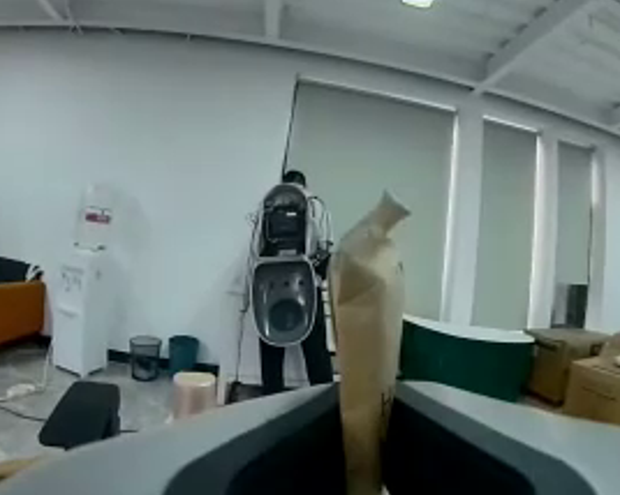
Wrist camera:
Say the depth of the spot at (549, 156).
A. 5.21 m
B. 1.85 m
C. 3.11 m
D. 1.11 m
C
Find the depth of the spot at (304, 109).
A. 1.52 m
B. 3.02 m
B
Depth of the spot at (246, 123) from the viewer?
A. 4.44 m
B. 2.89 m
B
